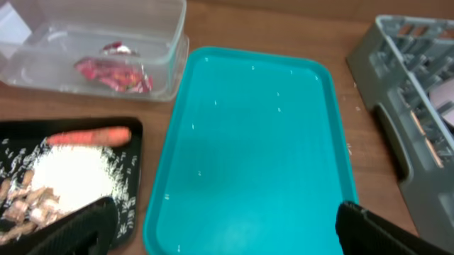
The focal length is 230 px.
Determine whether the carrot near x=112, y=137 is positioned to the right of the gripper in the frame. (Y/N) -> N
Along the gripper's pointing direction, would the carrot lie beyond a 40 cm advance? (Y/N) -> N
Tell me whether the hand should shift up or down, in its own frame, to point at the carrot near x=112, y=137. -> down
